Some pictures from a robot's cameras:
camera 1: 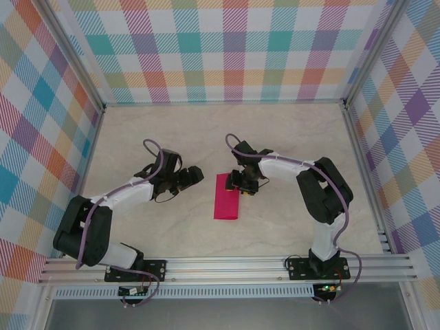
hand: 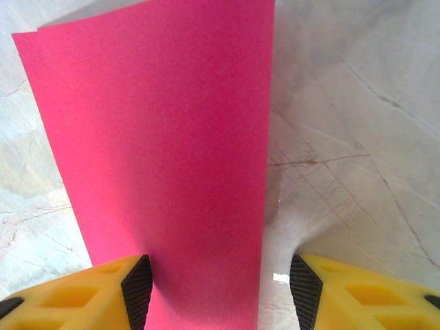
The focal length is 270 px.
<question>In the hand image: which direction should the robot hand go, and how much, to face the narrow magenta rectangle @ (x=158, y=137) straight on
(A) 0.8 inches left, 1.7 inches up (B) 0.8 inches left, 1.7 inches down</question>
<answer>A</answer>
